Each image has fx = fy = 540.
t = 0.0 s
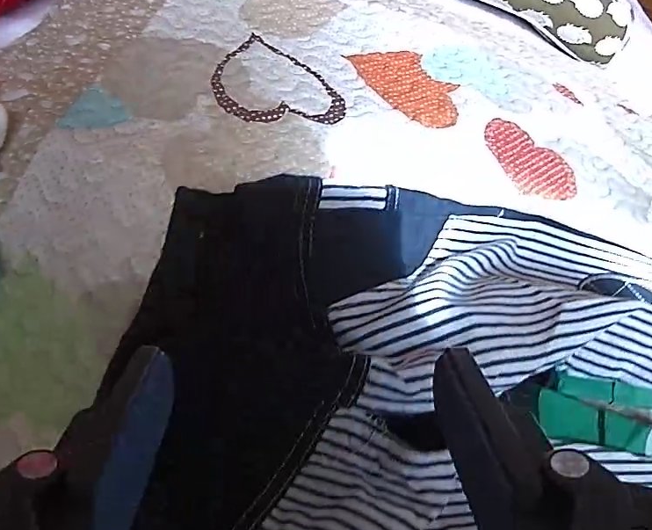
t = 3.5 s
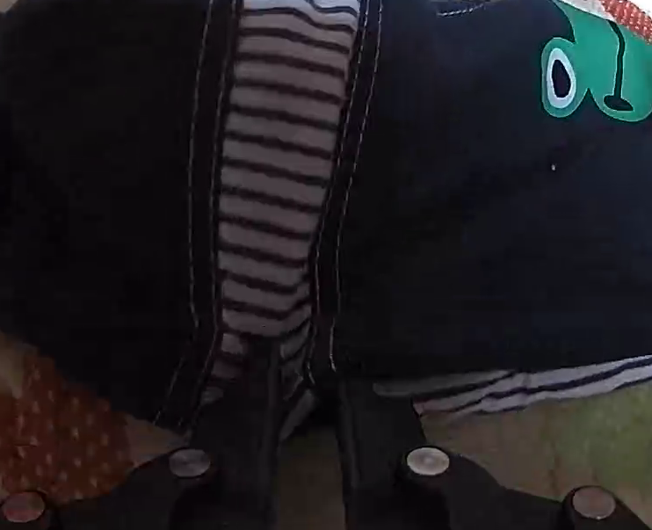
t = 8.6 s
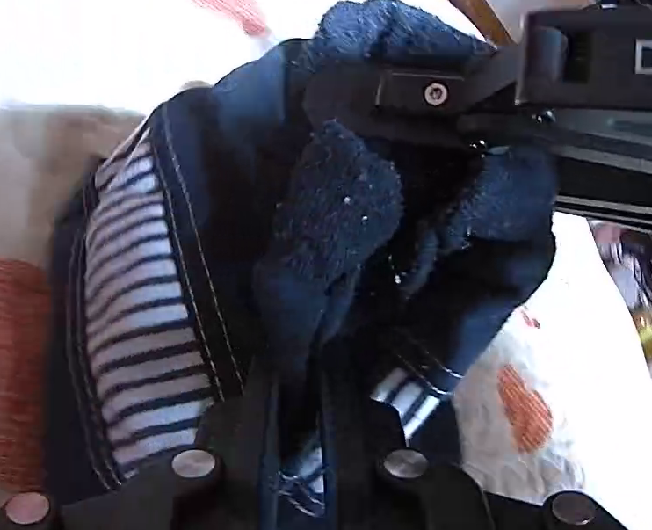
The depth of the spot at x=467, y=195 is 127mm.
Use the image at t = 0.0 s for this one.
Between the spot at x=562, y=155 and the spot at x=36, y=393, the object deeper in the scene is the spot at x=562, y=155.
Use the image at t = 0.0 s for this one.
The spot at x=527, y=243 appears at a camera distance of 317mm.
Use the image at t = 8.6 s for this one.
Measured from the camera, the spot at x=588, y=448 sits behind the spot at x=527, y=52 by 254mm.
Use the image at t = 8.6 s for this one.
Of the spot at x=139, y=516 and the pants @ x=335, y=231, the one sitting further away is the pants @ x=335, y=231.
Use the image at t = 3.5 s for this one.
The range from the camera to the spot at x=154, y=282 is 109mm.
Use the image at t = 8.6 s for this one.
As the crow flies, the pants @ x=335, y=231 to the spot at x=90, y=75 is 208mm.
